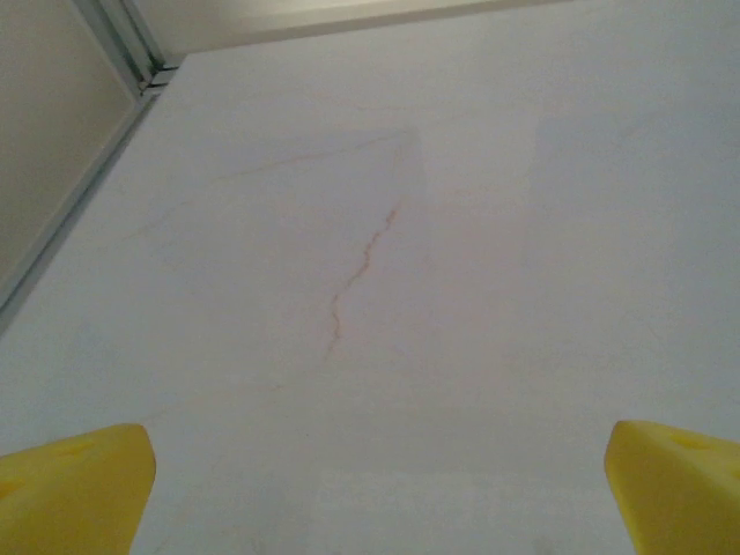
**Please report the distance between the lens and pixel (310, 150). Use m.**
That's 0.291 metres.

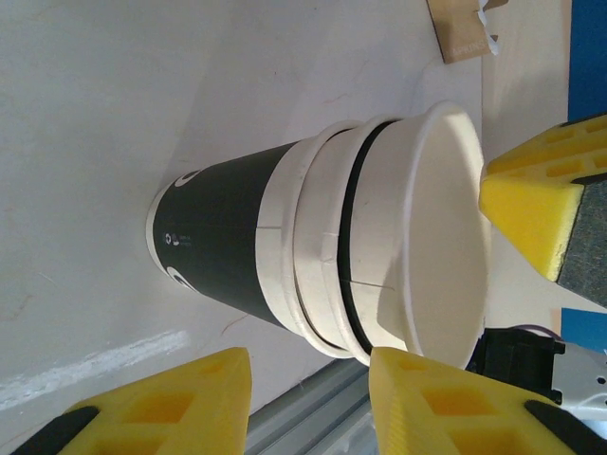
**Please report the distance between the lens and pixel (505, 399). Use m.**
That's 0.064 metres.

